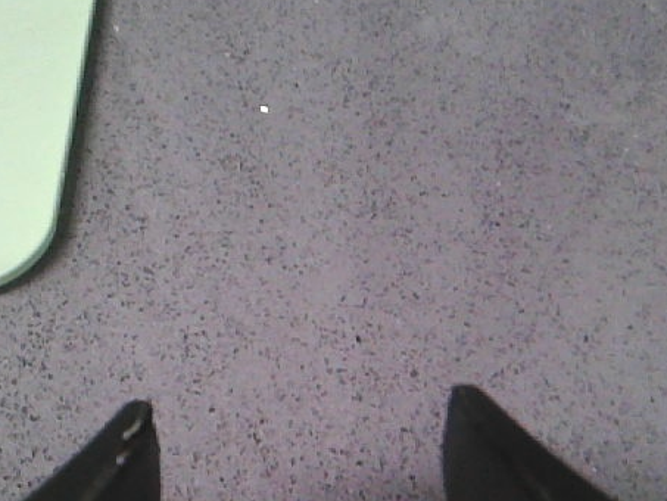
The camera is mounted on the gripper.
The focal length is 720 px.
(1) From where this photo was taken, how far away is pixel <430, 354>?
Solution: Maybe 0.302 m.
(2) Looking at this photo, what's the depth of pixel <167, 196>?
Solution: Roughly 0.346 m from the viewpoint.
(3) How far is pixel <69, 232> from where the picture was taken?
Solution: Depth: 0.333 m.
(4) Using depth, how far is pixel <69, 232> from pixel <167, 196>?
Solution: It's about 0.048 m.
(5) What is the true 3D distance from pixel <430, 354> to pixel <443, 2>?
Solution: It comes to 0.231 m.
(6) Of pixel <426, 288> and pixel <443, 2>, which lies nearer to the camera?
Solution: That's pixel <426, 288>.
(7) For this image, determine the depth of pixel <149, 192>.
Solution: Approximately 0.348 m.
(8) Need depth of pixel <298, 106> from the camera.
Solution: Close to 0.382 m.
